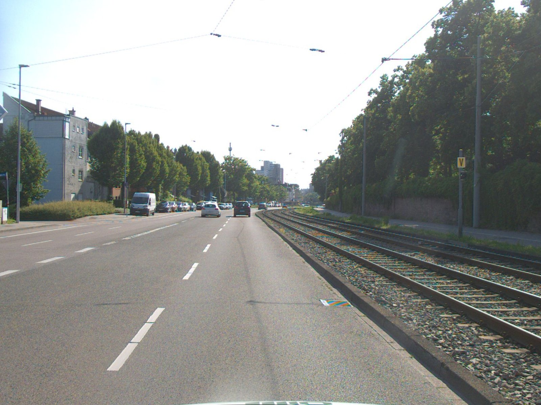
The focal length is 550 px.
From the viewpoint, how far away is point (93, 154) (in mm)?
62979

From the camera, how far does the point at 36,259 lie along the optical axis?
13947 mm

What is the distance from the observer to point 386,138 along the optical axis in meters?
55.4

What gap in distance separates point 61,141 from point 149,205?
13984 mm

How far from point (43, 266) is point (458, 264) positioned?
10449 mm

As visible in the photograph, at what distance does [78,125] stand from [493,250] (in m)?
59.6

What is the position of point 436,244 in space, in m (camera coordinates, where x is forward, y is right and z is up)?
(21.89, 6.61, -1.59)

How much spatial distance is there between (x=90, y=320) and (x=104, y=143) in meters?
59.2

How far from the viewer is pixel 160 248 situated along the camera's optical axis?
17857 millimetres

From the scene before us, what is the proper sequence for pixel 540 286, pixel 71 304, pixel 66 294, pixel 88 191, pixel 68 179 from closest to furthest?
pixel 71 304, pixel 66 294, pixel 540 286, pixel 68 179, pixel 88 191

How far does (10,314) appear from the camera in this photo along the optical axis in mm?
7258

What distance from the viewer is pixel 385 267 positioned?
14127mm

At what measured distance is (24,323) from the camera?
676cm

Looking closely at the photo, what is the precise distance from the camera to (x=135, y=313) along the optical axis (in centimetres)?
744

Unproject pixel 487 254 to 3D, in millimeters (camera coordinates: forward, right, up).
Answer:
(17574, 6922, -1587)

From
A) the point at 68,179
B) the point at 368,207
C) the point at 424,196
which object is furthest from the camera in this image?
the point at 68,179

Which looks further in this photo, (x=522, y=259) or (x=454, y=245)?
(x=454, y=245)

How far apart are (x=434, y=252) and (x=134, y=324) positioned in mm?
13303

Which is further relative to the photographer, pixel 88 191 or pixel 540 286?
pixel 88 191

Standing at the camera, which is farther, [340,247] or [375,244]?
[375,244]

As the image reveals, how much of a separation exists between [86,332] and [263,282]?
4802mm

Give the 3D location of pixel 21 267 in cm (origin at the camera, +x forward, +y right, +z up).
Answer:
(1228, -564, -141)

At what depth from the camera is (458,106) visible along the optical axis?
41.6 m
